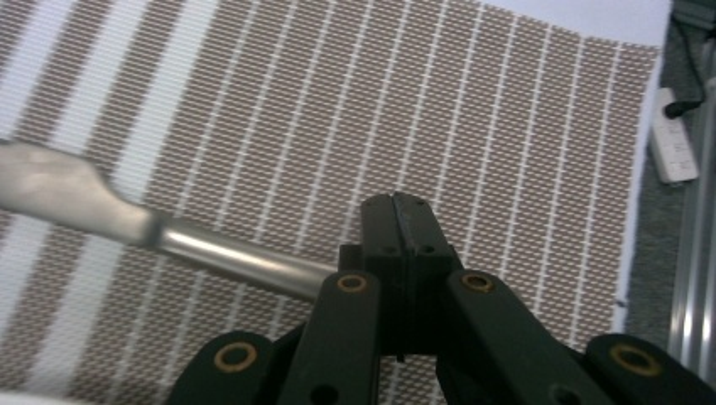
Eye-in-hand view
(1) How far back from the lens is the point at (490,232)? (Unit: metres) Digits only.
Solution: 0.118
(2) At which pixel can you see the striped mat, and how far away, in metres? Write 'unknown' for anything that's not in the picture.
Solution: (507,125), 0.126 metres
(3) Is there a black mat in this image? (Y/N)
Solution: N
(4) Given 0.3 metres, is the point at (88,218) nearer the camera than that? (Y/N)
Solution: Y
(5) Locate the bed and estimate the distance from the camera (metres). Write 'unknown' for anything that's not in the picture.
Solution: unknown
